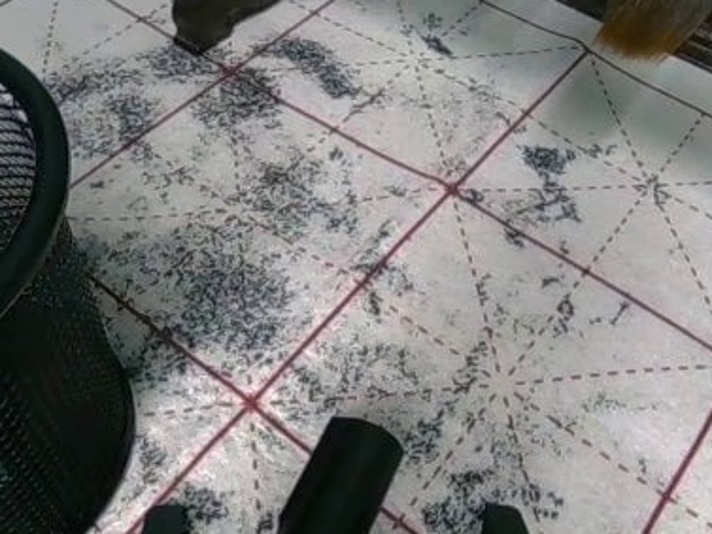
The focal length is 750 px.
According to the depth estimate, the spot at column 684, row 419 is 207 mm from the camera.
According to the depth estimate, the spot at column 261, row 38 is 292 mm from the camera.
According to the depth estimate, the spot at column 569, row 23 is 309 mm from the camera.
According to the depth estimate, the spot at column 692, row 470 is 198 mm from the camera.
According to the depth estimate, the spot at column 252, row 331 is 211 mm from the camera.
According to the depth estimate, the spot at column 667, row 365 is 217 mm from the camera.
